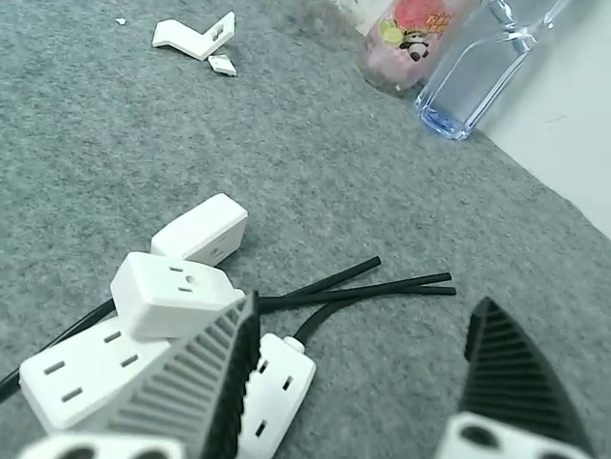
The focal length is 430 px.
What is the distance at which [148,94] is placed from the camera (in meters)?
0.245

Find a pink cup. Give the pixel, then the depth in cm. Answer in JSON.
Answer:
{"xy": [407, 26], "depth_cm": 31.6}

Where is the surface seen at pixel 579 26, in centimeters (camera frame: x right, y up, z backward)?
(18.7, 13.8, -29.7)

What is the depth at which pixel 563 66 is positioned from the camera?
1.024 feet

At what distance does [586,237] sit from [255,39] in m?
0.284

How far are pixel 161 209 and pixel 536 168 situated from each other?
0.291 meters

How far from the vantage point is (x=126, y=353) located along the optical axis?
5.70 inches

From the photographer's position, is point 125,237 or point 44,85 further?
point 44,85

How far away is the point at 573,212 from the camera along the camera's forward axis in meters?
0.339

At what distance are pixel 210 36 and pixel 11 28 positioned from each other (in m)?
0.113

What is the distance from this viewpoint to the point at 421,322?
222mm

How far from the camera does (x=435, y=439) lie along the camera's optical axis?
0.616 ft

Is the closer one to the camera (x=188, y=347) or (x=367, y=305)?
(x=188, y=347)

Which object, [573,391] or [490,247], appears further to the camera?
[490,247]

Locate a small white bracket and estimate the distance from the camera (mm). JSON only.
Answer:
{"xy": [195, 37], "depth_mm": 284}

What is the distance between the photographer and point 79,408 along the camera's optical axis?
12.9 cm

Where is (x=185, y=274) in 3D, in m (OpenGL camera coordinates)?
(-0.044, -0.017, -0.160)

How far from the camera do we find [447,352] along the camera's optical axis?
8.53 inches

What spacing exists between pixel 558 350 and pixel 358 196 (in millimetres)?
141
